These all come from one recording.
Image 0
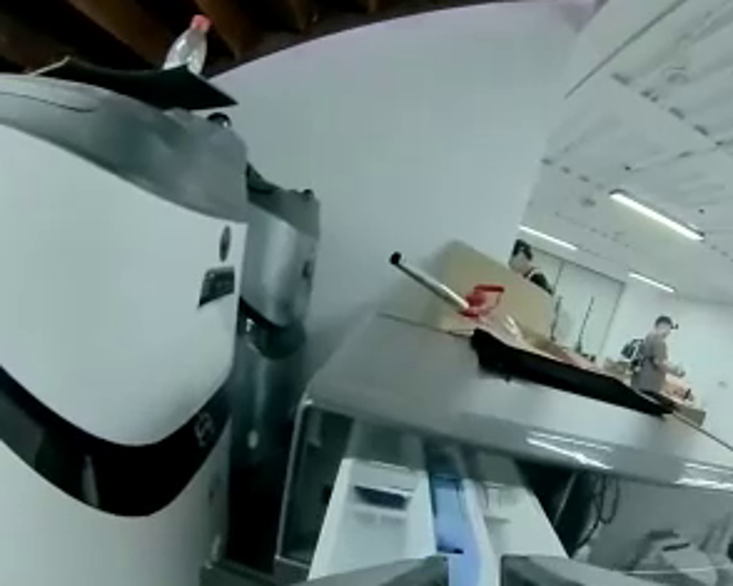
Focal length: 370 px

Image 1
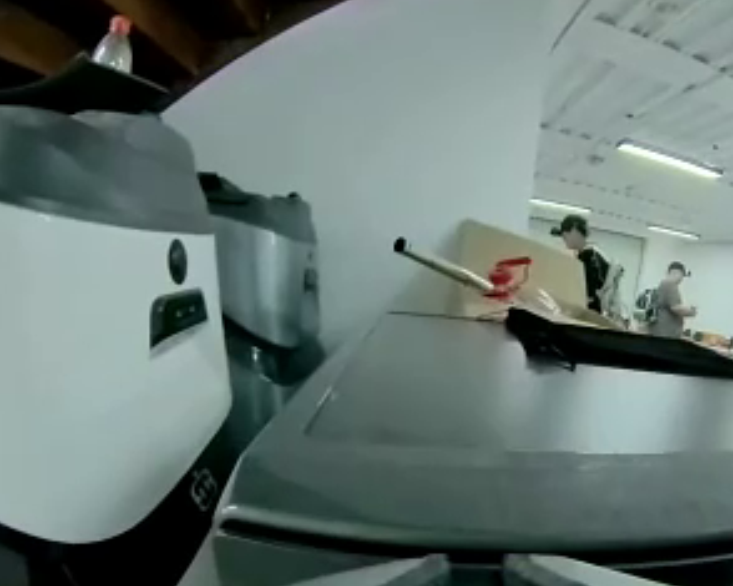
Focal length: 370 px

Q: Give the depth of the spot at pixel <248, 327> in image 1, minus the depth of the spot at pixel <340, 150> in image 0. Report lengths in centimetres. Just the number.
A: -62.1
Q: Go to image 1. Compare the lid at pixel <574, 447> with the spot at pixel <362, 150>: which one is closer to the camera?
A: lid at pixel <574, 447>
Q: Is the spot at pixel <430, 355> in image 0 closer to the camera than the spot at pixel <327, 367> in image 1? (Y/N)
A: N
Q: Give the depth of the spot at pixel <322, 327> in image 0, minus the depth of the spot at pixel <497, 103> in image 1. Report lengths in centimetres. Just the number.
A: 27.0
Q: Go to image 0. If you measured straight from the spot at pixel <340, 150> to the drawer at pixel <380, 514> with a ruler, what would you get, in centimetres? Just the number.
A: 156.5
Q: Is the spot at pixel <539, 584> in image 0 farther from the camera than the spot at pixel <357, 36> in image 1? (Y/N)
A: N
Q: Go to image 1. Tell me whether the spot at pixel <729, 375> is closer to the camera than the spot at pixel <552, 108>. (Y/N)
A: Y
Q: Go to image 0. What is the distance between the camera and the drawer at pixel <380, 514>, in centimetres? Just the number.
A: 21.3
